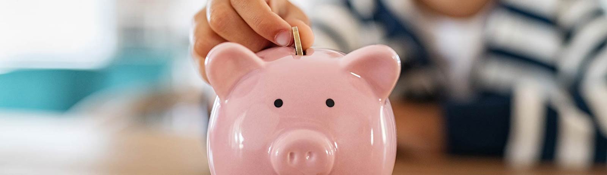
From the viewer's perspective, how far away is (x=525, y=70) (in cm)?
109

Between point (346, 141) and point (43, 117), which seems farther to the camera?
point (43, 117)

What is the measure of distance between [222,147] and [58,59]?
3409 millimetres

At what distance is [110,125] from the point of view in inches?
55.2

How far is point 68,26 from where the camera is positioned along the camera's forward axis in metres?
3.46

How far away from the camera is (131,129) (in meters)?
1.28

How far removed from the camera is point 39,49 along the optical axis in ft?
11.3

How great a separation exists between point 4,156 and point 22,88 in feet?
7.79

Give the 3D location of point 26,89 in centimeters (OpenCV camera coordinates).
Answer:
(-162, 1, 302)

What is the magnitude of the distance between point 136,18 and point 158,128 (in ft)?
7.61

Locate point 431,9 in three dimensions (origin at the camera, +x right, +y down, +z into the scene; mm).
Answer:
(332, -203, 1340)

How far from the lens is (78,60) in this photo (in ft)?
11.2

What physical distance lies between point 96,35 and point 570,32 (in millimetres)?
3066

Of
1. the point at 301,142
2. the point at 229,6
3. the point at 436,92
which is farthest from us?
the point at 436,92

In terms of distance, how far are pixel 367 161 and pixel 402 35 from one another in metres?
0.81

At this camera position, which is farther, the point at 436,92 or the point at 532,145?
the point at 436,92

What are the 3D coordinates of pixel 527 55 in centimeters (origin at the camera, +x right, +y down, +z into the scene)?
(47, -7, 108)

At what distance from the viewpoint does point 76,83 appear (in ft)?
10.6

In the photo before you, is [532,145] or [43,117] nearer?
[532,145]

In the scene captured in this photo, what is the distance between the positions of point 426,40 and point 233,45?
2.75 ft

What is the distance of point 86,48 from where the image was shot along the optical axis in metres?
3.45

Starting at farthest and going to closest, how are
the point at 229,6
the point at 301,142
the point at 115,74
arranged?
the point at 115,74 > the point at 229,6 > the point at 301,142

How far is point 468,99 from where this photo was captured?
124cm
